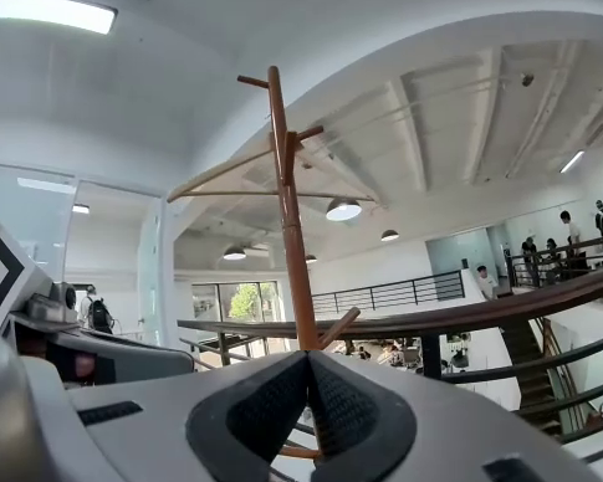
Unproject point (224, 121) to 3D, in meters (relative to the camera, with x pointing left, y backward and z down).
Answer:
(0.772, -1.684, -1.216)

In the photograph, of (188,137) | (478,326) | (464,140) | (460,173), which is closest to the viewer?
(478,326)

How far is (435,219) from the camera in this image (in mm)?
4964

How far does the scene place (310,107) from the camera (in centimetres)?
104.2

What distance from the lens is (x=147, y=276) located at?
1.901m

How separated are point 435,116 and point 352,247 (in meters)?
4.553

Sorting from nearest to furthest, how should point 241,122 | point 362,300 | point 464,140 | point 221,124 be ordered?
point 241,122 → point 221,124 → point 464,140 → point 362,300

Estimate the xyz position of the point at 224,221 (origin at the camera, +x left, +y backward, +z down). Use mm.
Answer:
(2064, -4882, -537)

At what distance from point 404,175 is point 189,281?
21.282 ft

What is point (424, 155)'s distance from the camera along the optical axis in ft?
12.585

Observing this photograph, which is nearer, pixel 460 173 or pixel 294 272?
pixel 294 272

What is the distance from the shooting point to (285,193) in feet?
1.105

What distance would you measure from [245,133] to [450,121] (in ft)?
12.699

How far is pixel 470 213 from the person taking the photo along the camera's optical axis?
14.291 feet

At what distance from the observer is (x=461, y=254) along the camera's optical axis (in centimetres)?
453.8

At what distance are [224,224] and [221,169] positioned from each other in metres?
5.009

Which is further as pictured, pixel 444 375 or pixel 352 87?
pixel 352 87

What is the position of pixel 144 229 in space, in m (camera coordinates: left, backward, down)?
(2.150, -2.187, -0.205)

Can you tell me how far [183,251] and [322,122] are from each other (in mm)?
4469

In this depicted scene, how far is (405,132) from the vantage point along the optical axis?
312.1 cm

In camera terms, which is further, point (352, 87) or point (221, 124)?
point (221, 124)

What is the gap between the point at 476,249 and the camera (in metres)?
4.285

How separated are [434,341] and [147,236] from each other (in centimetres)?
289.4
